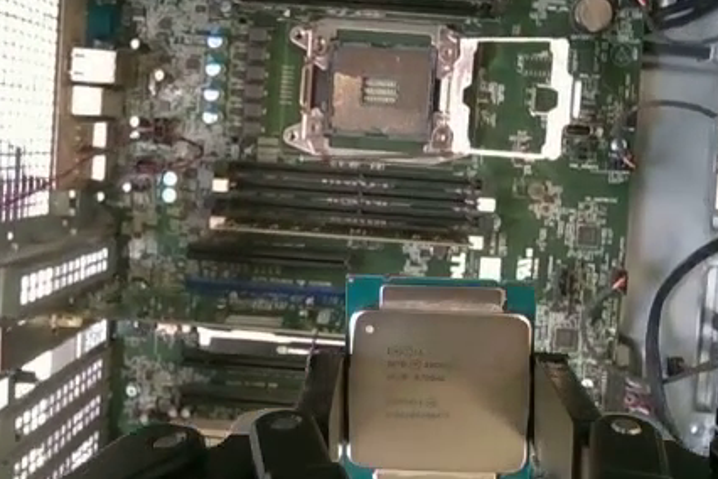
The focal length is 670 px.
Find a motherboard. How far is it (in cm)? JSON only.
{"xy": [358, 98], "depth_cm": 37.0}
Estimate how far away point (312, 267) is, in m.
0.376
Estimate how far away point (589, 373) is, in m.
0.379
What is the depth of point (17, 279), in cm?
28.1
